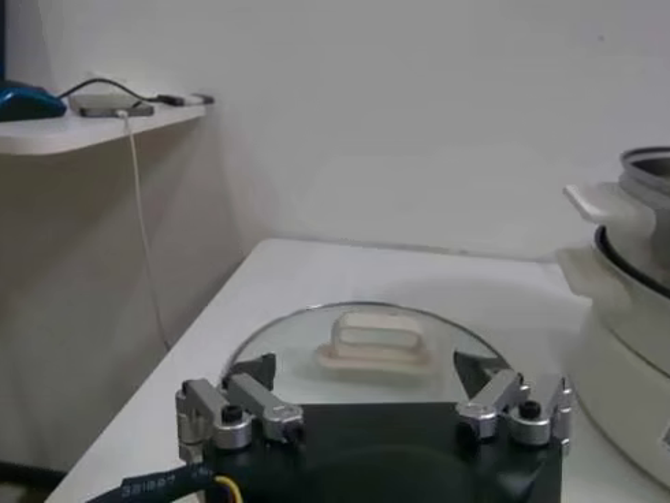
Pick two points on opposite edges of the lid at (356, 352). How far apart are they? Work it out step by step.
True size ~ 27.3 cm
Edge pixels: (237, 352), (497, 352)
Apparent size = 497 - 237 = 260 px
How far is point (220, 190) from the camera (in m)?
0.749
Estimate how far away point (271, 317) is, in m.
0.530
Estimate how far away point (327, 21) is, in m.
0.631
